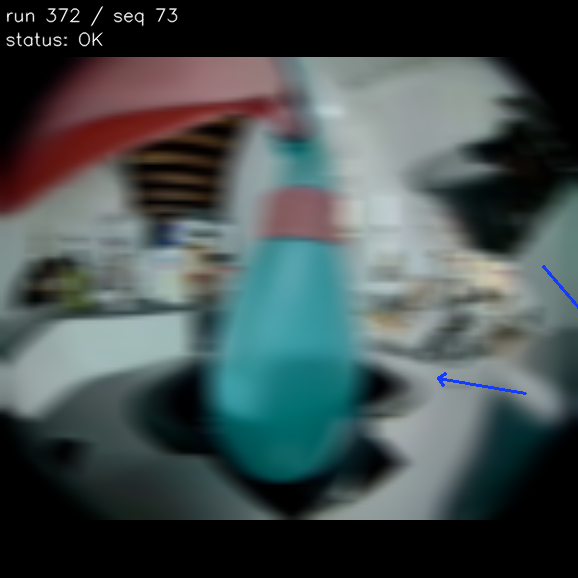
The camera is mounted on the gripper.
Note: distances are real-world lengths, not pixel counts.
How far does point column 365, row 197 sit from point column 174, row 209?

~2.524 m

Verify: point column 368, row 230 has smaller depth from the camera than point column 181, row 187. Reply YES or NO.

YES

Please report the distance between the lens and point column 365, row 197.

~1.040 m

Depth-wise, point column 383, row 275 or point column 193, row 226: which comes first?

point column 193, row 226

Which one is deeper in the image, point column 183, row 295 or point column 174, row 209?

point column 174, row 209

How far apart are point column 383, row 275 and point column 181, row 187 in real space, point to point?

~4.051 m

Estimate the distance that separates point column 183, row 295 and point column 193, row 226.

~1.030 m

